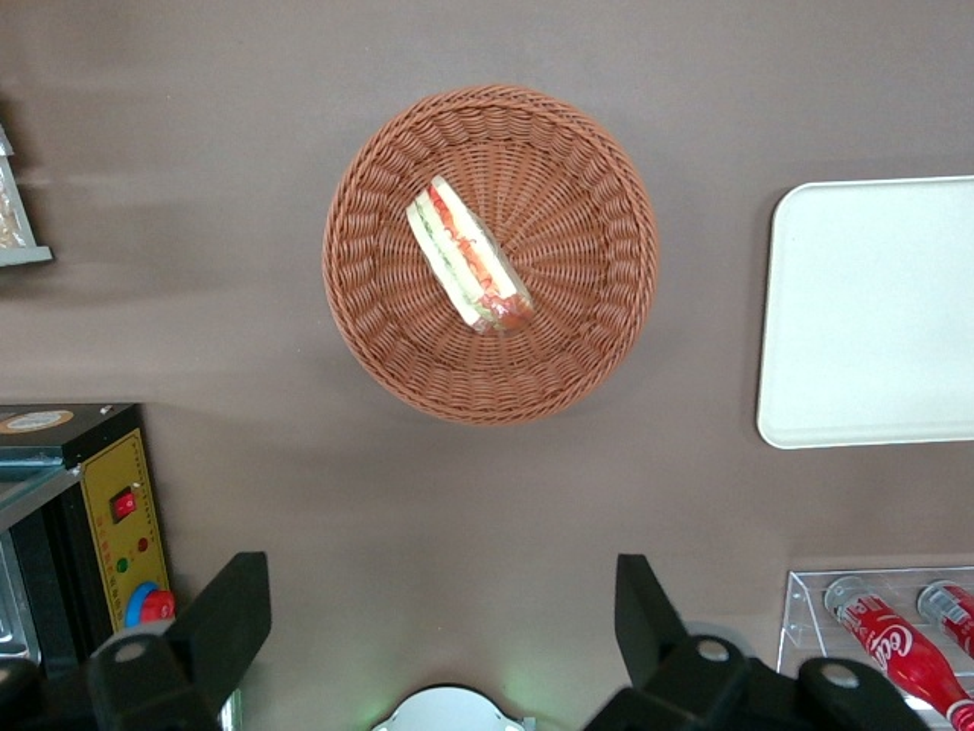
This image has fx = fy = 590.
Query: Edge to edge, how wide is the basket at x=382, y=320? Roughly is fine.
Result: Just about 29 centimetres.
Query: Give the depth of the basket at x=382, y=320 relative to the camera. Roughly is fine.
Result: It's 56 centimetres away.
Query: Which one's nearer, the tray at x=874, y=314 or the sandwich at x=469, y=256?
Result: That's the sandwich.
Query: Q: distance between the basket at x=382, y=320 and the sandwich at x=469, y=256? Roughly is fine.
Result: Around 13 centimetres.
